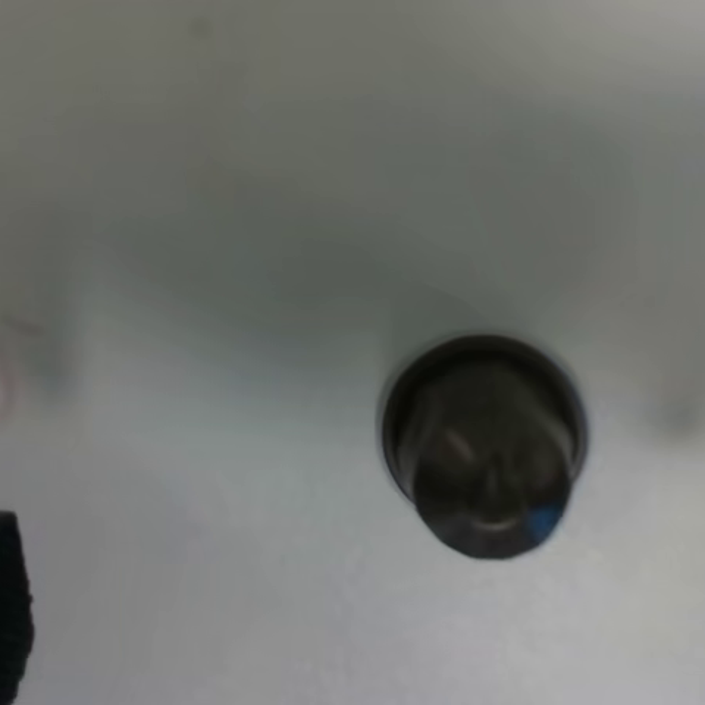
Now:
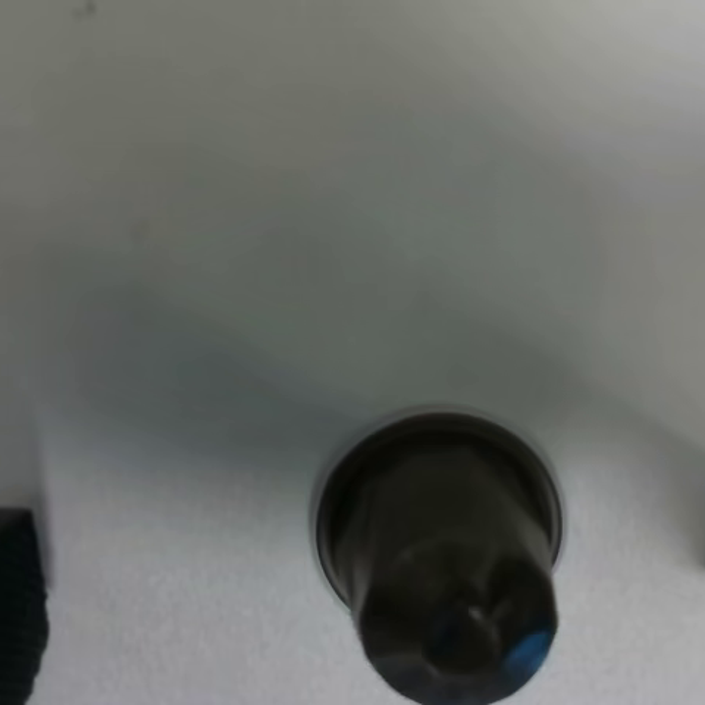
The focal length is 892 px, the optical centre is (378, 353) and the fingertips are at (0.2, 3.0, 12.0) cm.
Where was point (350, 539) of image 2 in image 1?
[408, 436]
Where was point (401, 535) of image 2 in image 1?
[445, 419]
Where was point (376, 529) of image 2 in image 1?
[427, 421]
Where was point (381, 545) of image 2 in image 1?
[429, 430]
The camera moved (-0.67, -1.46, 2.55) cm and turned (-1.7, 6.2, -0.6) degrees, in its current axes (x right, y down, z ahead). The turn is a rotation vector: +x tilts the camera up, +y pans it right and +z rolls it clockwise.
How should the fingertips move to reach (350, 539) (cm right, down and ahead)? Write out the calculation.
Same point in image 1: (408, 436)
Lens distortion: small
Without the rotation = (408, 436) rotated by (1.7, -6.2, 0.6) degrees = (311, 409)
Parallax in y = 409 − 539 = -130 px
Pixels from centre = 409 − 353 = 56 px
Depth = (focal length × move down − pixels from centre × move ahead) / parallax = (892 × (-1.46) − 56 × 2.55) / (-130) = (-1302.32 − 142.8) / (-130) = -1445.12 / (-130) = 11.1 cm
Right of the camera = (x − centre x) × depth / focal length = (350 − 378) × 11.1 / 892 = -0.3 cm
Down from the camera = (y − centre y) × depth / focal length = (539 − 353) × 11.1 / 892 = 2.3 cm
From the fingertips = (right, down, depth) − fingertips = (-0.3, 2.3, 11.1) − (0.2, 3.0, 12.0) = (-0.5, -0.7, -0.9) cm
Between the fingers? yes
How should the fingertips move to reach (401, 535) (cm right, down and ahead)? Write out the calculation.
Same point in image 1: (445, 419)
Lens distortion: small
Without the rotation = (445, 419) rotated by (1.7, -6.2, 0.6) degrees = (348, 392)
Parallax in y = 392 − 535 = -143 px
Pixels from centre = 392 − 353 = 39 px
Depth = (focal length × move down − pixels from centre × move ahead) / parallax = (892 × (-1.46) − 39 × 2.55) / (-143) = (-1302.32 − 99.45) / (-143) = -1401.77 / (-143) = 9.8 cm
Right of the camera = (x − centre x) × depth / focal length = (401 − 378) × 9.8 / 892 = 0.3 cm
Down from the camera = (y − centre y) × depth / focal length = (535 − 353) × 9.8 / 892 = 2.0 cm
From the fingertips = (right, down, depth) − fingertips = (0.3, 2.0, 9.8) − (0.2, 3.0, 12.0) = (0.1, -1.0, -2.2) cm
Between the fingers? maybe
